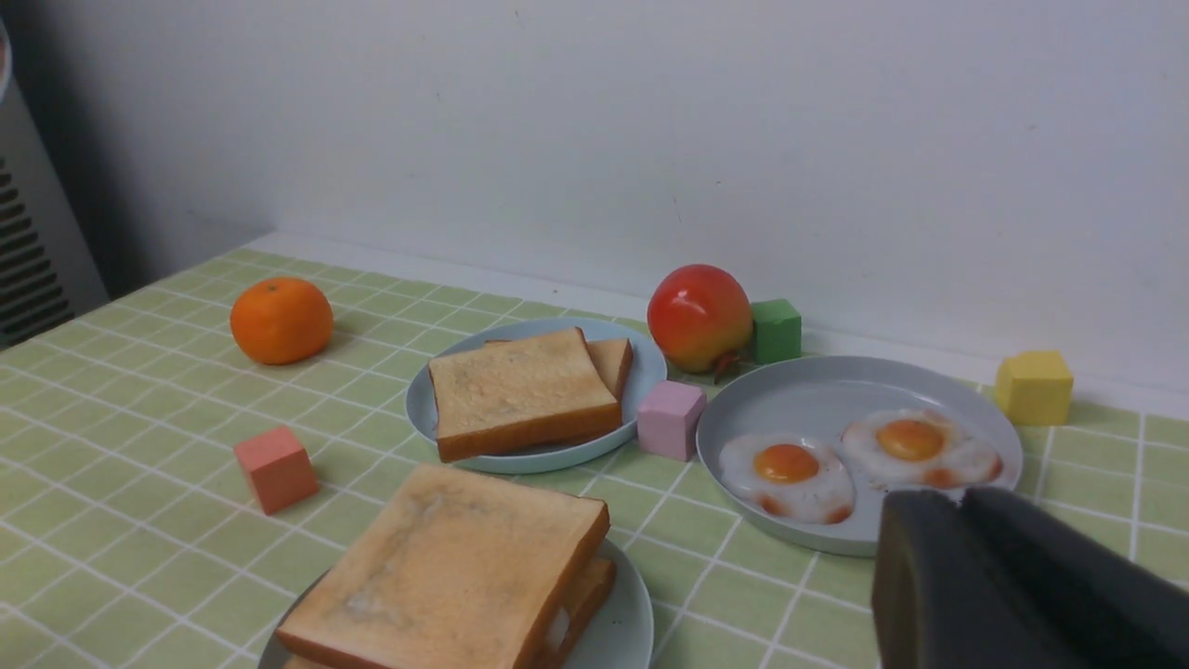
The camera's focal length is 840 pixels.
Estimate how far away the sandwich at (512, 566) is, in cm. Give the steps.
True span: about 13.8 cm
Opposite edges: (333, 566), (616, 566)
Span in pixels = 616 - 333 = 283 px
Depth = focal length * true span / span in pixels = 840 * 13.8 / 283 = 41.0 cm
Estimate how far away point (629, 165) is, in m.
0.690
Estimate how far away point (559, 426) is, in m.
0.531
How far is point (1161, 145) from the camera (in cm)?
49.8
